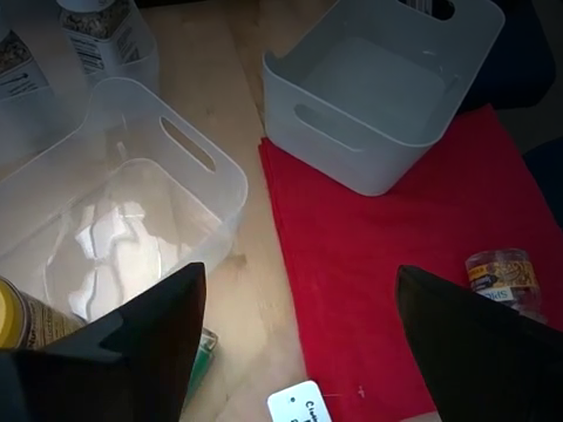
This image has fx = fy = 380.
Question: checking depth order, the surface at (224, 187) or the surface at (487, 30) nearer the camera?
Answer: the surface at (224, 187)

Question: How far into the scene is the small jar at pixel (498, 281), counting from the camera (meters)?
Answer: approximately 0.267 m

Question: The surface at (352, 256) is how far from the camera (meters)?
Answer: approximately 0.296 m

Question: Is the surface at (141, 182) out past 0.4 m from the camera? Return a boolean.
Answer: false

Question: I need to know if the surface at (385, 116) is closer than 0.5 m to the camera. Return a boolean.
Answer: true

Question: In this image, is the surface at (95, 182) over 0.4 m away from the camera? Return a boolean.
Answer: false

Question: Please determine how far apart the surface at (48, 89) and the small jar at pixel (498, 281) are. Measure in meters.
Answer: approximately 0.350 m

